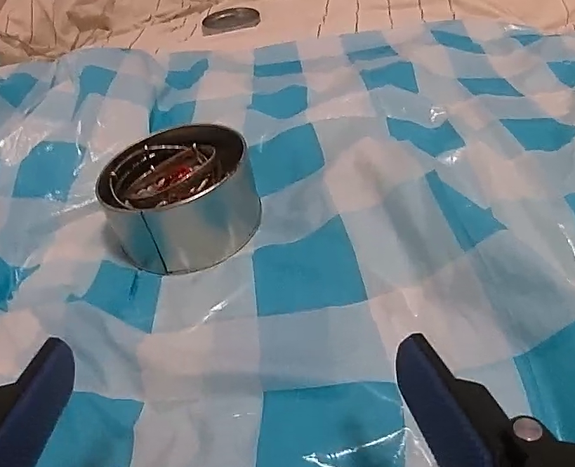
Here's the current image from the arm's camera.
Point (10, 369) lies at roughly one hundred ninety millimetres from the camera.
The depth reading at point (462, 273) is two hundred millimetres.
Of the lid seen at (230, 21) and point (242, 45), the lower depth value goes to point (242, 45).
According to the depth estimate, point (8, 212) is two hundred ninety millimetres from the camera.
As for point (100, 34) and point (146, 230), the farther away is point (100, 34).
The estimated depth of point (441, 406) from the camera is eighty-six millimetres.
